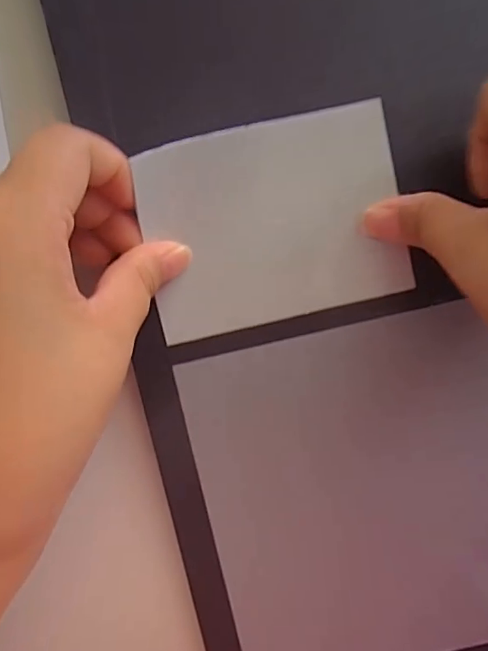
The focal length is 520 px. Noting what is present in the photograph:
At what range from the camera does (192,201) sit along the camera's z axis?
0.217 meters

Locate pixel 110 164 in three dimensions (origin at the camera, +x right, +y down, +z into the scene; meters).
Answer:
(-0.045, -0.055, 0.176)

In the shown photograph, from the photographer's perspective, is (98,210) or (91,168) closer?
(91,168)

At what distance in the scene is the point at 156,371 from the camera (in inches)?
8.67

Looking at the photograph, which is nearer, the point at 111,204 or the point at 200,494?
the point at 111,204

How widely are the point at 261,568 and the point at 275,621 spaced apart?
0.088 ft

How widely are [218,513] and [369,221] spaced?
0.142 meters

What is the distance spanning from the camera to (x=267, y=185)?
0.222 m

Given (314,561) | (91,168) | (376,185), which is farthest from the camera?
(314,561)

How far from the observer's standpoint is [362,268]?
22.5 centimetres

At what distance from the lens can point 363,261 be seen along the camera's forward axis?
22.4 centimetres

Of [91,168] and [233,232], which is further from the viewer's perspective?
[233,232]

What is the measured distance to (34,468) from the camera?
0.484ft

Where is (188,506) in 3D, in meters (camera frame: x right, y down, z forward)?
(-0.025, 0.080, 0.228)

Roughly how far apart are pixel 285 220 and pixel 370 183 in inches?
1.53

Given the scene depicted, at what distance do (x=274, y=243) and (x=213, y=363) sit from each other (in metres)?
0.059

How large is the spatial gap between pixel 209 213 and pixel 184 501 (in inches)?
4.97

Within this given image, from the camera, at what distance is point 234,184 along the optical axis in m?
0.220

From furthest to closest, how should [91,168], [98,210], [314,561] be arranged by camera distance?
[314,561], [98,210], [91,168]

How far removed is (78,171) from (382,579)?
0.217 metres

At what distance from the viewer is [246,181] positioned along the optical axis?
0.725 ft

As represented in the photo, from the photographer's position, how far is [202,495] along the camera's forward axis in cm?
22.7

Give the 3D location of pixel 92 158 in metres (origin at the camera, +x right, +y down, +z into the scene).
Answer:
(-0.049, -0.054, 0.166)
